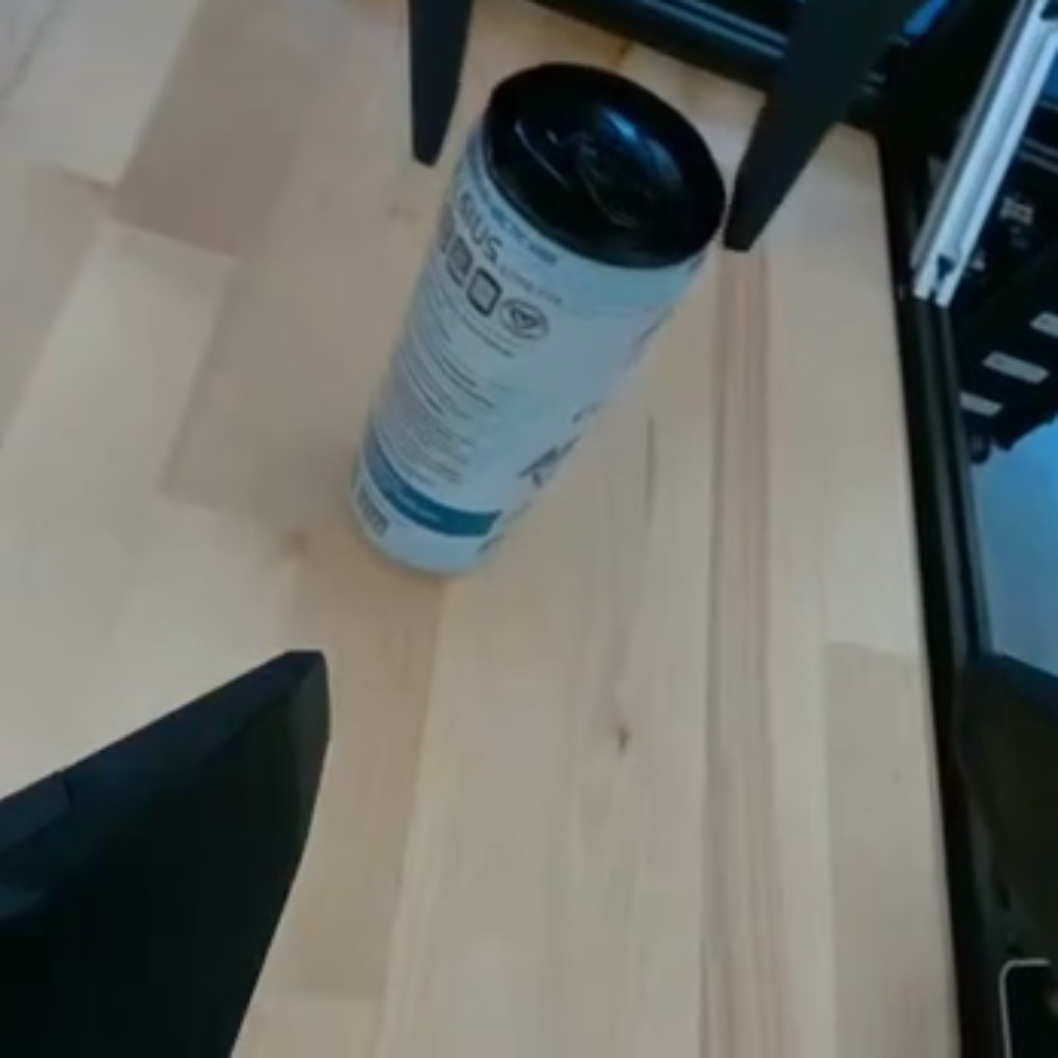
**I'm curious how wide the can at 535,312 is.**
5.2 centimeters

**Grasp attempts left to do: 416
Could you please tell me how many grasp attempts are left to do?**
There are 416 grasp attempts left to do.

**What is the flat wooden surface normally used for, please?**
Placing things on

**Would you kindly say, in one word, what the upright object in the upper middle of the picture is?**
Container

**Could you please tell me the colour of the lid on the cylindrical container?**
Black

